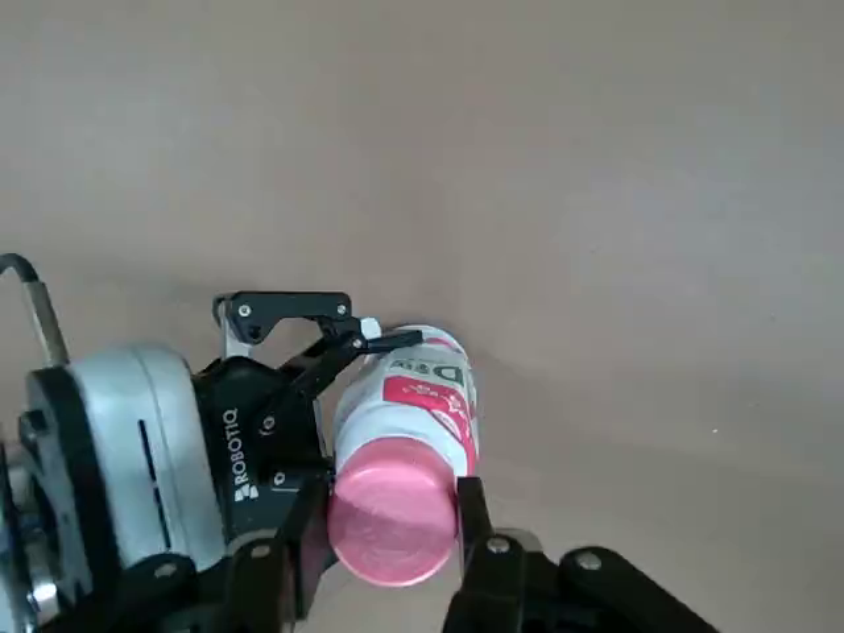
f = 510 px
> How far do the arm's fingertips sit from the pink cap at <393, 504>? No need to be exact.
About 10 millimeters from the pink cap at <393, 504>.
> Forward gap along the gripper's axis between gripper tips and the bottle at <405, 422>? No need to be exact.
20 millimeters along the approach axis.
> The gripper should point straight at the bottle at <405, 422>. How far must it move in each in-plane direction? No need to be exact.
Correction is 2 millimeters to the right and 17 millimeters up.
